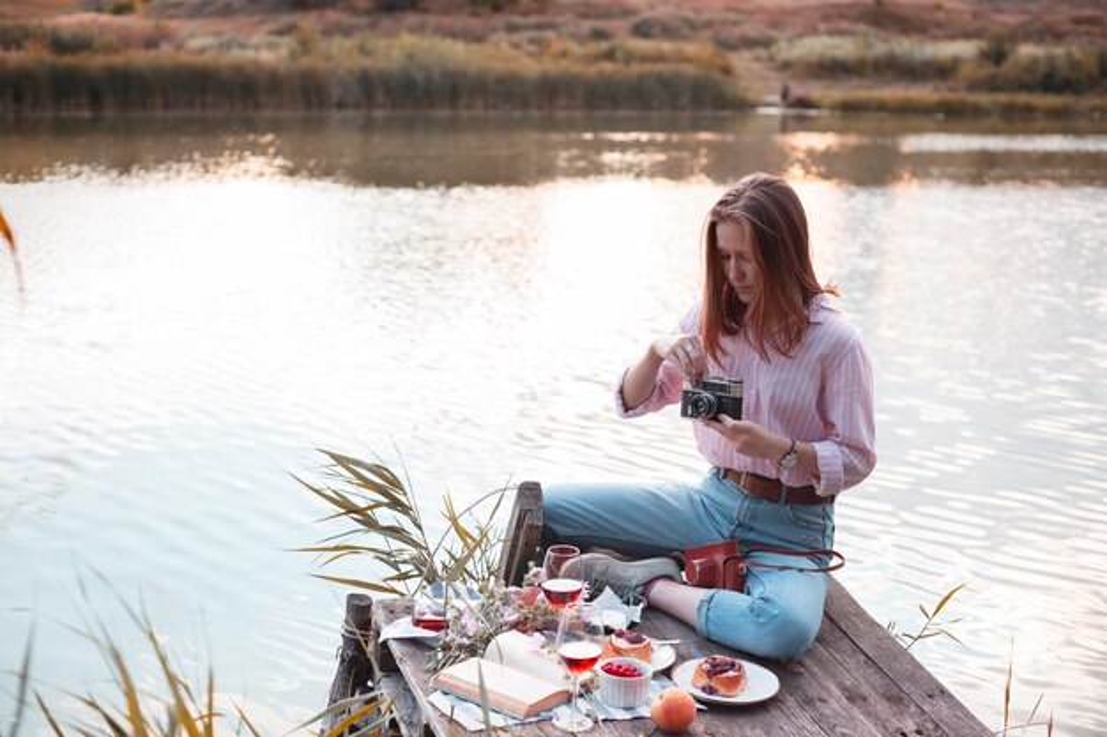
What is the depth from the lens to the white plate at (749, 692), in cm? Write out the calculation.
Opposite edges: (671, 674), (780, 688)
Actual size parallel to the image plane ≈ 20.4 cm
Apparent size = √((780 - 671)² + (688 - 674)²) = 110 px
Focal length ≈ 1450 px
Distance = focal length · actual size / apparent size = 1450 · 20.4 / 110 = 268.9 cm
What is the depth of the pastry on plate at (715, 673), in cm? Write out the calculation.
Opposite edges: (691, 677), (746, 677)
Actual size parallel to the image plane ≈ 9.9 cm
Apparent size = 746 - 691 = 55 px
Distance = focal length · actual size / apparent size = 1450 · 9.9 / 55 = 261.0 cm
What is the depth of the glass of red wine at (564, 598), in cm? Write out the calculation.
Opposite edges: (553, 544), (556, 631)
Actual size parallel to the image plane ≈ 18.8 cm
Apparent size = √((556 - 553)² + (631 - 544)²) = 87 px
Distance = focal length · actual size / apparent size = 1450 · 18.8 / 87 = 313.3 cm
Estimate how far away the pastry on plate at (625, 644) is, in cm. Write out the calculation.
Opposite edges: (604, 641), (652, 649)
Actual size parallel to the image plane ≈ 9.1 cm
Apparent size = √((652 - 604)² + (649 - 641)²) = 49 px
Distance = focal length · actual size / apparent size = 1450 · 9.1 / 49 = 269.3 cm
